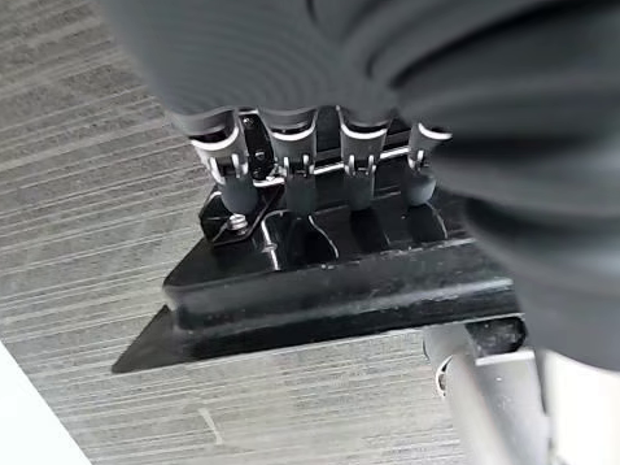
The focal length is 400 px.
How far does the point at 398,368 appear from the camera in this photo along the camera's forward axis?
67.9 cm

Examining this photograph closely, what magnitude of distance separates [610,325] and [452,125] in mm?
64

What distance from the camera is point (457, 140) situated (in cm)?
6.3

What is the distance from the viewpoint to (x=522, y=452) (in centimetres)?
24.6

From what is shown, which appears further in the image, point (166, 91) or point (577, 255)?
point (166, 91)

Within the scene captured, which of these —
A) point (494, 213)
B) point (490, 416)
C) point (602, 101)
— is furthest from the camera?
point (490, 416)

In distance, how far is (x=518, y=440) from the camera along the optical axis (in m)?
0.251

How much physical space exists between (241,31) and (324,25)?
0.48 inches

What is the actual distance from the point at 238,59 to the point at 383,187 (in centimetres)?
16.6

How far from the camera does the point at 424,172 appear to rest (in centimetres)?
19.1

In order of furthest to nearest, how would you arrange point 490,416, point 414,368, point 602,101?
point 414,368
point 490,416
point 602,101

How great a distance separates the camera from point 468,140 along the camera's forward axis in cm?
6.0

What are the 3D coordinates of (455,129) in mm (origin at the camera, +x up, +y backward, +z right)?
(16, -61, 22)

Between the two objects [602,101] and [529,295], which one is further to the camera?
[529,295]

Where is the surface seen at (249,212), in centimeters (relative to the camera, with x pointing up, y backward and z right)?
(1.0, -21.9, -3.1)

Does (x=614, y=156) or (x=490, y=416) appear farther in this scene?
(x=490, y=416)

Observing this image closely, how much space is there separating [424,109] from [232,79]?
33mm

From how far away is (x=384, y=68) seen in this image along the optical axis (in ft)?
0.201

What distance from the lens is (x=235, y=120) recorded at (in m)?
0.155

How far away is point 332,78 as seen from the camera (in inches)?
2.68

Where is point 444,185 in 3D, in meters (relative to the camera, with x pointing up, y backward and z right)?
(0.008, -0.071, 0.024)

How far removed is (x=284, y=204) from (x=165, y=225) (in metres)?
0.507

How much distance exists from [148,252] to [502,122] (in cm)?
70.9
